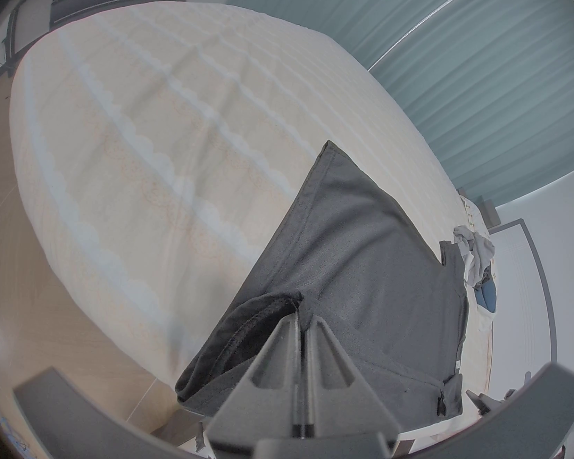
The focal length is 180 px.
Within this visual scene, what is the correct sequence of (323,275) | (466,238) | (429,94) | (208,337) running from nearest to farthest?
(208,337) → (323,275) → (466,238) → (429,94)

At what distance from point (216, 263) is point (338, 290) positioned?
110 mm

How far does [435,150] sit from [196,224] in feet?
5.988

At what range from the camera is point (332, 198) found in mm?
199

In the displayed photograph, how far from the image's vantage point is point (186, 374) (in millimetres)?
90

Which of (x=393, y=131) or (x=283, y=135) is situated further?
(x=393, y=131)

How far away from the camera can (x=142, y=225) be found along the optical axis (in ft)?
0.347

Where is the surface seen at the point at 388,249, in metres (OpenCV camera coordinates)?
(0.138, 0.028, 0.224)

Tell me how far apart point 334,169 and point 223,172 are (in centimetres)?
13.6

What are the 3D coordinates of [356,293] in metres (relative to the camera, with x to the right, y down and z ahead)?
(0.069, 0.065, 0.169)

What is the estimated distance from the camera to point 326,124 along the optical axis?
0.865ft

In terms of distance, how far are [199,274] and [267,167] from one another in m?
0.117

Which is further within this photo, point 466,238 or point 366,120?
point 466,238

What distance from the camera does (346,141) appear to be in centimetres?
27.7

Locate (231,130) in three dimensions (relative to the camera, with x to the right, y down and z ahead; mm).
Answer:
(-59, -102, 167)

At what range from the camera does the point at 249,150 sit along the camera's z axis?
0.171 m

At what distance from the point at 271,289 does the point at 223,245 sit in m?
0.049

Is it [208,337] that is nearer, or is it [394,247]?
[208,337]

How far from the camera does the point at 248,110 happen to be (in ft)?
0.617

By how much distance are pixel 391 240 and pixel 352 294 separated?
0.120 metres

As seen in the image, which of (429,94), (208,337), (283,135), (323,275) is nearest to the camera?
(208,337)

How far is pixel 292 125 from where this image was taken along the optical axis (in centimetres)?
21.8

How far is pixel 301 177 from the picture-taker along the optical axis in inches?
7.64
